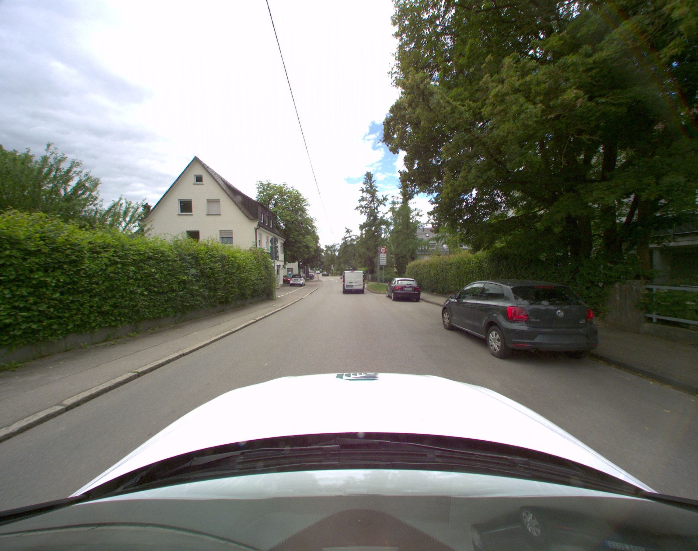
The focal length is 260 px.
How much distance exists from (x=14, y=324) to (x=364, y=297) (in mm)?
15355

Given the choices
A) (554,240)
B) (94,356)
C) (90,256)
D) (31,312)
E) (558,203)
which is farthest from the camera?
(554,240)

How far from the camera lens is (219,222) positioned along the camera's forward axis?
2333 cm

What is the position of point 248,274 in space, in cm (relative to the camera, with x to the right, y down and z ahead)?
(-522, 2, 1297)

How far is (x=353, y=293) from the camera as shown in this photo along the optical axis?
846 inches

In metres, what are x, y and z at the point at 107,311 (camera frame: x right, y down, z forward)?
(-5.53, 0.84, 5.87)

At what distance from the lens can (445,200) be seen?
19.9 feet

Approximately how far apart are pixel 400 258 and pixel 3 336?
136 ft

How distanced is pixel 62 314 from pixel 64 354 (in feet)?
2.47

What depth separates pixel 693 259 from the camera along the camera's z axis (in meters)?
11.5

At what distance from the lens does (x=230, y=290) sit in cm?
1123

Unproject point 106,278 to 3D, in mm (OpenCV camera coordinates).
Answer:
(-5440, 92, 5748)

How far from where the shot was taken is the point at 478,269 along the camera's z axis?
1261 cm

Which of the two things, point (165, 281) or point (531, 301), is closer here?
point (531, 301)

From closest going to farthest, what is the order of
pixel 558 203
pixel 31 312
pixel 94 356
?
pixel 31 312, pixel 94 356, pixel 558 203

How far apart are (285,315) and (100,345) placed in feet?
18.6

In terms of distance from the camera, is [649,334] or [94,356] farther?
[649,334]

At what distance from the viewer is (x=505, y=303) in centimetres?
475

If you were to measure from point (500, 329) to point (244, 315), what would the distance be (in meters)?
8.91

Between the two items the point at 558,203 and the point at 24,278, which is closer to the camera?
the point at 24,278

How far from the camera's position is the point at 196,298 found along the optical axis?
8.89 meters

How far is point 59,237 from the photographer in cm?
502

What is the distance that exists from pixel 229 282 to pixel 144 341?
17.1 feet
